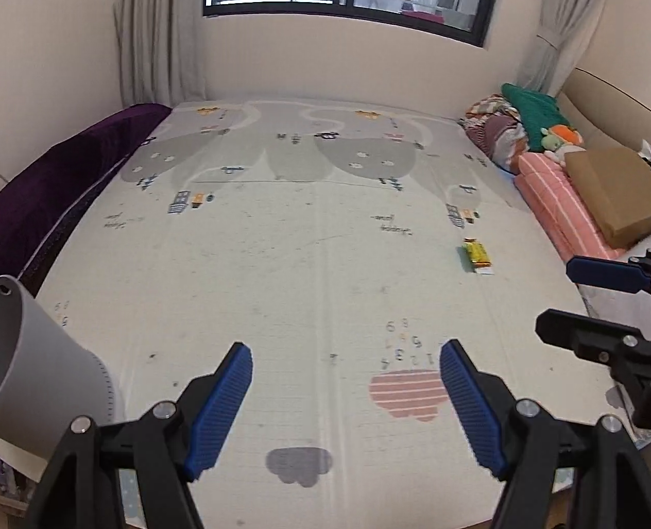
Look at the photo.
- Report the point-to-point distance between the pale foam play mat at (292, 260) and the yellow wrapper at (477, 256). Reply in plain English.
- ~19.1 in
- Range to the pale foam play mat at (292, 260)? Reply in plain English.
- 28.8 in, roughly.
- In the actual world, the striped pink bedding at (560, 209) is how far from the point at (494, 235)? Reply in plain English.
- The distance is about 11.2 in.
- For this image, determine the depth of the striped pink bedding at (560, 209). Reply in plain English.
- 33.1 in or so.
